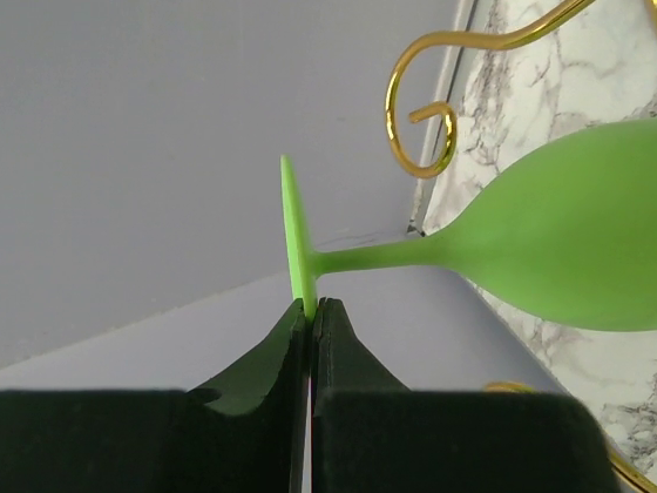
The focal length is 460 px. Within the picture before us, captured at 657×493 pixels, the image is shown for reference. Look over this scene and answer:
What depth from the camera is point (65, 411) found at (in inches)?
1.31

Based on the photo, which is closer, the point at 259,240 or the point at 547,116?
the point at 547,116

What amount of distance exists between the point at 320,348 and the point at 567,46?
40.3 cm

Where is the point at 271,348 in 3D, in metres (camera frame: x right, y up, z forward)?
(-0.012, -0.022, 0.100)

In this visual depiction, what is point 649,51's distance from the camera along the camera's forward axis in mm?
331

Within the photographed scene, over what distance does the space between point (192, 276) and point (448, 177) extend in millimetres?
340

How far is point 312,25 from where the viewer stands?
0.43m

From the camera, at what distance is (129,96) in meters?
0.40

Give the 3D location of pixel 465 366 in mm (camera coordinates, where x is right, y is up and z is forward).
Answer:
(164, -145, 547)

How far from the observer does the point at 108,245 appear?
1.585 feet

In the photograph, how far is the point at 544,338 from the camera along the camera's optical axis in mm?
493

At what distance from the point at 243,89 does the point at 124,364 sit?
0.33 m

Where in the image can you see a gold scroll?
(422, 117)

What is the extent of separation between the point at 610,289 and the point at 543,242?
0.076 feet

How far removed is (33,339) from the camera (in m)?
0.51

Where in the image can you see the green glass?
(593, 241)

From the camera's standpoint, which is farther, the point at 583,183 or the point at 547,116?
the point at 547,116

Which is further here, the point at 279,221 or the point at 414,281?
the point at 414,281

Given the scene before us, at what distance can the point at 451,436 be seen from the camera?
0.03 meters
